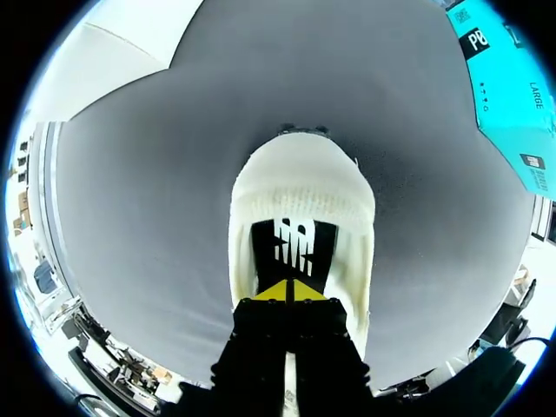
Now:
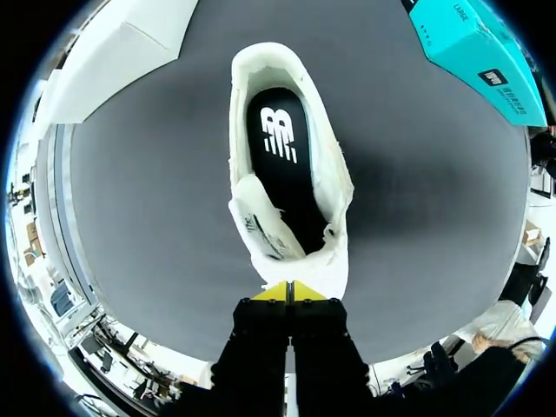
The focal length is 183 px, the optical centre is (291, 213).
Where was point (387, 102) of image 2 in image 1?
[428, 186]
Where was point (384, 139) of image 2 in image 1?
[411, 233]
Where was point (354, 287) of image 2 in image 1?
hidden
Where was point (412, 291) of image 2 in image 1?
[393, 353]
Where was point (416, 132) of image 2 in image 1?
[445, 222]
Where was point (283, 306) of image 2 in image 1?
on the gripper
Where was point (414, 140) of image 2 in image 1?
[440, 231]
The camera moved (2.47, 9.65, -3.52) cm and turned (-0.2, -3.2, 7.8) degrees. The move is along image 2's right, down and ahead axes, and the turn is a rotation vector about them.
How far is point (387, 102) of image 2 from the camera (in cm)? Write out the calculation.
Match in image 1: (428, 186)
Lens distortion: too large to triangulate
Depth ≈ 18.2 cm
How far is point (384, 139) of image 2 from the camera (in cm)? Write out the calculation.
Match in image 1: (411, 233)
Lens distortion: too large to triangulate
Depth ≈ 19.6 cm
